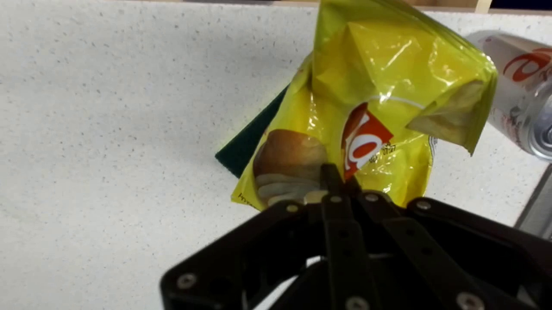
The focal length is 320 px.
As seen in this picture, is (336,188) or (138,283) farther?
(138,283)

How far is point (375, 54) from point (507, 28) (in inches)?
7.07

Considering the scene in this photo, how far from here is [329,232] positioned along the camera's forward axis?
9.9 centimetres

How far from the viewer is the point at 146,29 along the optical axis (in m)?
0.251

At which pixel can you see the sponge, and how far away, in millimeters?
(248, 141), 287 millimeters

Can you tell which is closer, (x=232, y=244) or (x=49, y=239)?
(x=232, y=244)

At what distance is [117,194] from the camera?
1.121 feet

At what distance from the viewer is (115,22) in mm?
250

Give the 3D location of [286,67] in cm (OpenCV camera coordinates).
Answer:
(0.7, -7.3, 26.4)

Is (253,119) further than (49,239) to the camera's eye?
No

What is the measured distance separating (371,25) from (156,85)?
20.3cm

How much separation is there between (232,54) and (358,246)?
210mm

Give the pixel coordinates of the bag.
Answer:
(379, 60)

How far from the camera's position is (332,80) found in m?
0.146

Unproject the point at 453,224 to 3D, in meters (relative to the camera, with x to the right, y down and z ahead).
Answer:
(0.061, 0.024, 0.109)

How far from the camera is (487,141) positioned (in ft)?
0.947

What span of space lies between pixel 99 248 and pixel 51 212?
68mm

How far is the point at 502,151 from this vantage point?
0.959 ft

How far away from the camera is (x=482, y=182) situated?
0.311m
